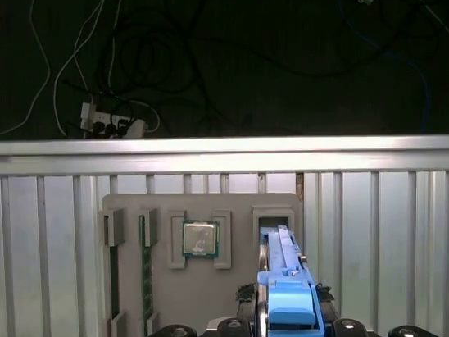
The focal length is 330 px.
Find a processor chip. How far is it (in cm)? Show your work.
Pixel: (198, 239)
Edge pixels: (200, 220), (200, 257)
Apparent size = 257 − 220 = 37 px
Physical size ≈ 3.7 cm
Depth = focal length × physical size ÷ apparent size = 330 × 3.7 ÷ 37 = 33.0 cm
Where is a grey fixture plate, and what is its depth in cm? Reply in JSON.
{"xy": [209, 293], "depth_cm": 33.8}
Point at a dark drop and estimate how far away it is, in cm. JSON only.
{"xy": [262, 59], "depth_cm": 113.3}
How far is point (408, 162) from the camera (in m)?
0.34
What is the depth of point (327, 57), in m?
1.13
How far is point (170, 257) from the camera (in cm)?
32.9
